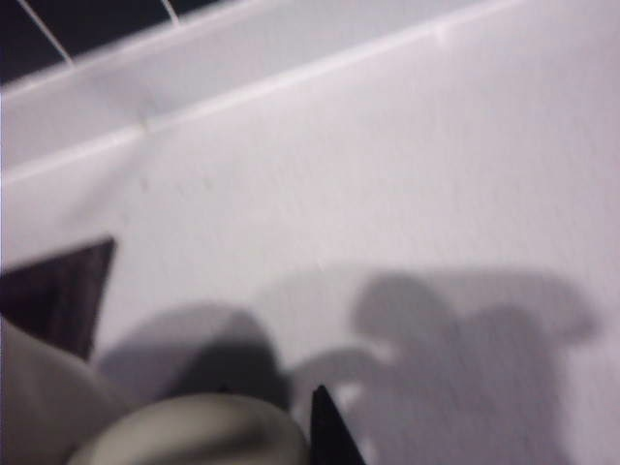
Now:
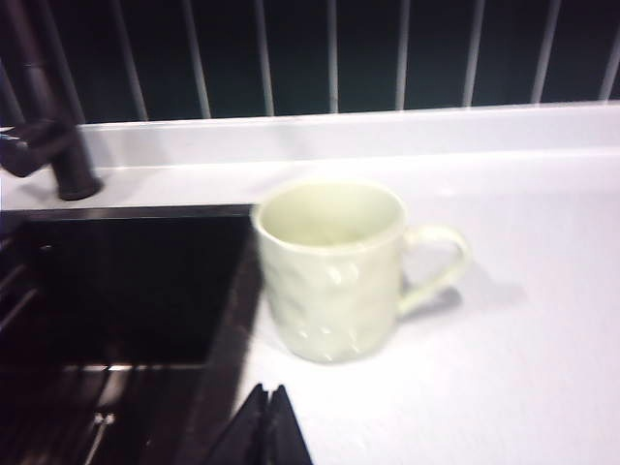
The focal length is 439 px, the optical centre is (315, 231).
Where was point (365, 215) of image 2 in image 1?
out of view
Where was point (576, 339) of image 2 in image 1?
out of view
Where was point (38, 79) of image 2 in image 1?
out of view
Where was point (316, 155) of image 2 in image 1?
[178, 100]
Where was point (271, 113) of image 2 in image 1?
[68, 52]
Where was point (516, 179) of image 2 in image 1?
[544, 47]
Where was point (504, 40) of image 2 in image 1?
out of view
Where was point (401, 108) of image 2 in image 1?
out of view
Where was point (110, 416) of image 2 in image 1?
out of view
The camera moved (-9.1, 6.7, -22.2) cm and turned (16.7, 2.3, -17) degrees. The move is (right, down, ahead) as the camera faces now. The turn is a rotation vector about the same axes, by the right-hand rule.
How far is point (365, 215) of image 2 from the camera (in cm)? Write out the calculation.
Match in image 1: out of view, so can't triangulate
Estimated depth ≈ 29.0 cm
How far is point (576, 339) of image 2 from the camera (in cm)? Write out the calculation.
Match in image 1: out of view, so can't triangulate
Estimated depth ≈ 28.3 cm
